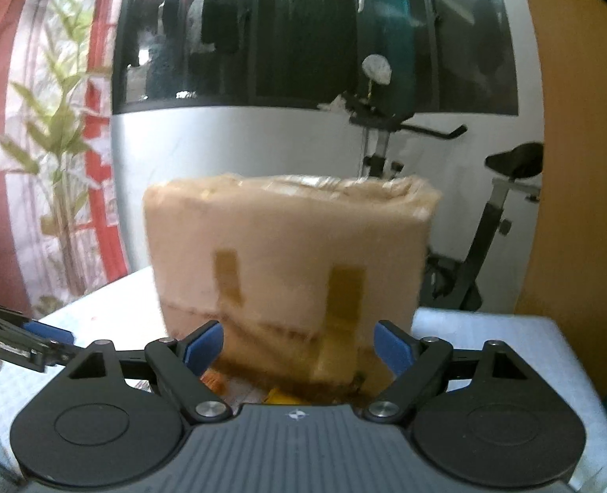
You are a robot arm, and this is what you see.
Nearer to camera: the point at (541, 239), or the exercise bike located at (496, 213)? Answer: The point at (541, 239) is closest.
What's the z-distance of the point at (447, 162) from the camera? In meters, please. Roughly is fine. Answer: Its depth is about 1.16 m.
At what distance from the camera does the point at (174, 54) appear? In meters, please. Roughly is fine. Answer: Estimated at 1.11 m.
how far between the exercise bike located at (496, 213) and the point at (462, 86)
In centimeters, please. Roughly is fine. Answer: Estimated: 74 cm.
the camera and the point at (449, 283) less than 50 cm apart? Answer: no
